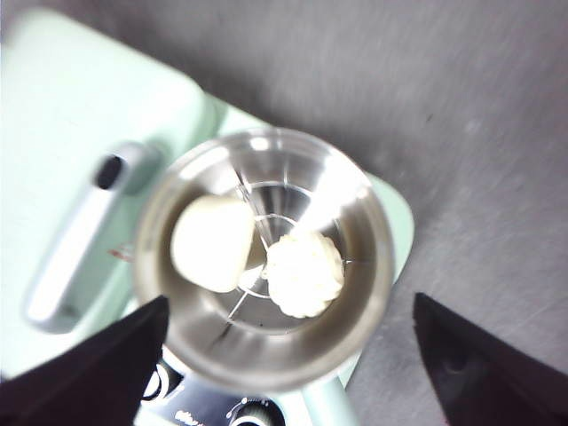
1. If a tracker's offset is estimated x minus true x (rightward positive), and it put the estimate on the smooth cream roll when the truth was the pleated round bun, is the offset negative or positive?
negative
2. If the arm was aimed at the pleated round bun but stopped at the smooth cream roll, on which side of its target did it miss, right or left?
left
